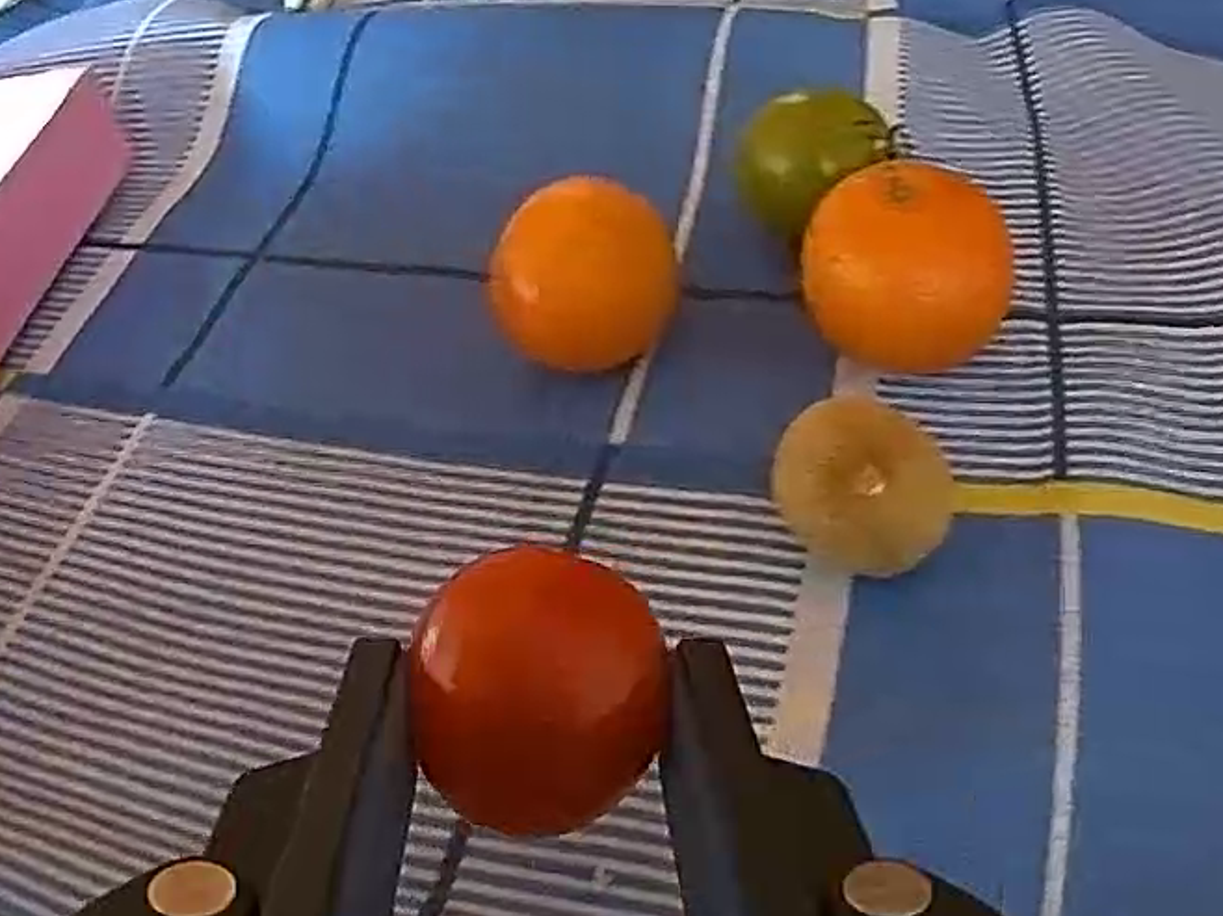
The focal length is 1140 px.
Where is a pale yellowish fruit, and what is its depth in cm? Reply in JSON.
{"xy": [863, 484], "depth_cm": 16.2}
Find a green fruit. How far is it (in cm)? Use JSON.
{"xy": [811, 157], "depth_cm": 21.5}
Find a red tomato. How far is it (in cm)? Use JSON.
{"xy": [543, 690], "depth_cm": 10.9}
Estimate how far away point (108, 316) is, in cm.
25.3
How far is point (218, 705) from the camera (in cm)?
17.1
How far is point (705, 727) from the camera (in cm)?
10.3
